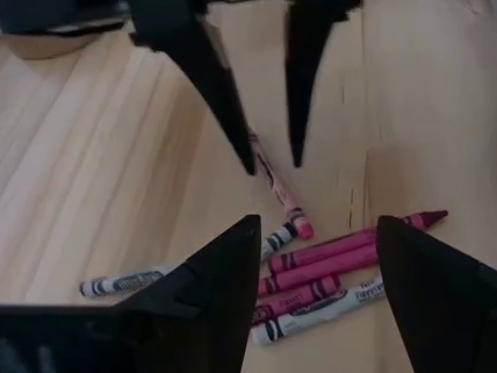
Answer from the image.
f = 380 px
1. tool tip to the pinkish-red crayon located at (361, 237), distance please
Tell me briefly.
About 80 mm straight-line.
2. Is the pink crayon located at (300, 298) positioned less than 40 mm from the arm's fingertips?
No
3. Report the depth value at the silvery-grey crayon located at (330, 307). Tell me briefly.
About 170 mm from the camera.
4. Work out how far left or right the silvery-grey crayon located at (330, 307) is from the claw. Tell me briefly.
9 mm to the right to line up with the silvery-grey crayon located at (330, 307).
